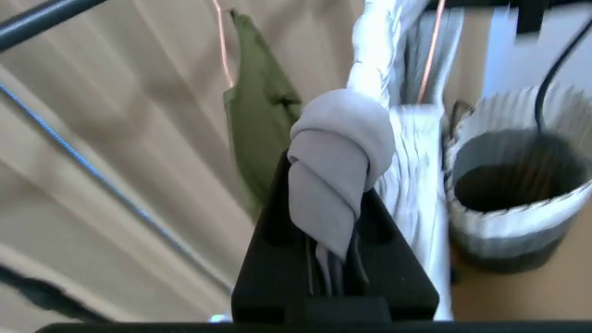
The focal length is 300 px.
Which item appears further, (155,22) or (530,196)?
(530,196)

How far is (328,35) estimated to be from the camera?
0.715 metres

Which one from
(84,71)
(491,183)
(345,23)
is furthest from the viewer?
(491,183)

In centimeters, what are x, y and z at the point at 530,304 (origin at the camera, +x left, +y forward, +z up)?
(-73.9, 92.5, -43.1)

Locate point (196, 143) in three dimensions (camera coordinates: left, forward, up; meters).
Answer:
(0.227, 0.703, 0.054)

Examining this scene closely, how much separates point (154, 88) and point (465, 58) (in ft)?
3.347

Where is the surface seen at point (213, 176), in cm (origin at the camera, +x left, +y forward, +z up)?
(20.7, 77.6, -2.4)

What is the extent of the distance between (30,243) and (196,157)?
1.209 ft

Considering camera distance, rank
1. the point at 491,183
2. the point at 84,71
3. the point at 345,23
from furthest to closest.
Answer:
the point at 491,183 > the point at 345,23 > the point at 84,71

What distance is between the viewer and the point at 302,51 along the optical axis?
0.699 metres

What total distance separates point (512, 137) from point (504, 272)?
0.458m

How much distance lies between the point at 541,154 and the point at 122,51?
1174 mm

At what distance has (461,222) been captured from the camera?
83.3 centimetres

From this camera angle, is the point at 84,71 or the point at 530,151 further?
the point at 530,151

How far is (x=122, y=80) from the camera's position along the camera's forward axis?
1.787 feet

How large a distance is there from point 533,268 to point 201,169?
1097mm

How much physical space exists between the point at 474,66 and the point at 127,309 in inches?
54.36

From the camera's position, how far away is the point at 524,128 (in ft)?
2.893

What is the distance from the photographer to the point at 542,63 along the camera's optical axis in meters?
1.048

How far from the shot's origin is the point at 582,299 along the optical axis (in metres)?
0.900

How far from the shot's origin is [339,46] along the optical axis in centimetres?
74.7

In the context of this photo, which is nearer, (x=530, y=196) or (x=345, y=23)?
(x=345, y=23)

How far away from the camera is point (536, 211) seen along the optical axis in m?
0.694
